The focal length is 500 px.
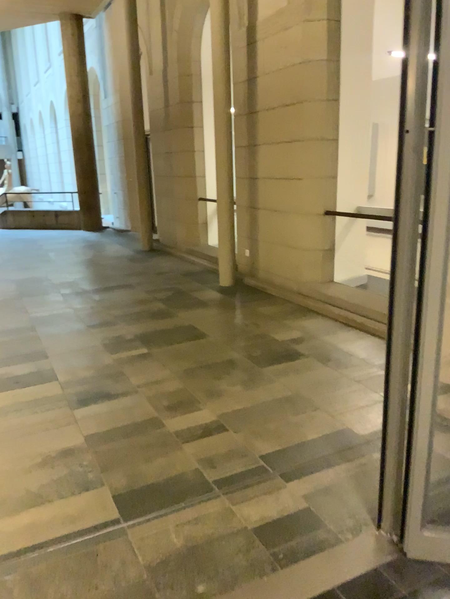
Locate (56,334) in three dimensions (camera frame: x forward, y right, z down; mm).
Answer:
(4570, -1528, 380)

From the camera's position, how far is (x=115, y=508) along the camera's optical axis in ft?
7.35

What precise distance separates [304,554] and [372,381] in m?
1.75

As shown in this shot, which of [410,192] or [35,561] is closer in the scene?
[410,192]

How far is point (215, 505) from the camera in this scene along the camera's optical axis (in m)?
2.23

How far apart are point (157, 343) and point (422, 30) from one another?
126 inches

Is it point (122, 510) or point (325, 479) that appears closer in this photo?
point (122, 510)

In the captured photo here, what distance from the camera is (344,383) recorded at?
11.2 feet

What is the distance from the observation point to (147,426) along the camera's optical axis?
2947mm

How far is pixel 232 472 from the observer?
2473 mm

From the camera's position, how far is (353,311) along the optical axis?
15.5 feet

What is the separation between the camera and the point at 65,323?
485 centimetres

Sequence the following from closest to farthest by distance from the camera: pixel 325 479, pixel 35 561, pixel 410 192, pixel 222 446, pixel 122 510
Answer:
1. pixel 410 192
2. pixel 35 561
3. pixel 122 510
4. pixel 325 479
5. pixel 222 446

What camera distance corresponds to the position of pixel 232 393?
3326mm

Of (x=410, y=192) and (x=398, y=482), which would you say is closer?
(x=410, y=192)

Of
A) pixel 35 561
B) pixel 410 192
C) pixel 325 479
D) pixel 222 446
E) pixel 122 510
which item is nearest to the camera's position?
pixel 410 192

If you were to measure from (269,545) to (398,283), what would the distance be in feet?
3.74

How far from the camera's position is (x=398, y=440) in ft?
6.27

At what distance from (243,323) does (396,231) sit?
302cm

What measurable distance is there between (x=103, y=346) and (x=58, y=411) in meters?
1.12

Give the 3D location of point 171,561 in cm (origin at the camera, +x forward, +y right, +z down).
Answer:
(191, -20, 103)

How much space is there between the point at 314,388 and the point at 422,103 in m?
2.18

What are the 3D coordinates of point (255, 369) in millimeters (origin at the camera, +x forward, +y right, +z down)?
(3676, 230, 564)
